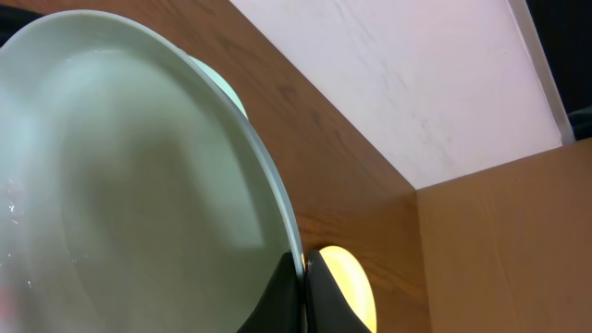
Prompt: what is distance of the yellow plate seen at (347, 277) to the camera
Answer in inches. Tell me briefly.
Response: Estimated at 19.8 in.

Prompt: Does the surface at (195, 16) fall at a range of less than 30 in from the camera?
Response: Yes.

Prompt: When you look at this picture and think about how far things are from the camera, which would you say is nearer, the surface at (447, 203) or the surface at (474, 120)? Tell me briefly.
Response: Should be the surface at (474, 120).

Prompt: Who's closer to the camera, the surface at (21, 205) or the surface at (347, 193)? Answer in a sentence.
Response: That would be the surface at (21, 205).

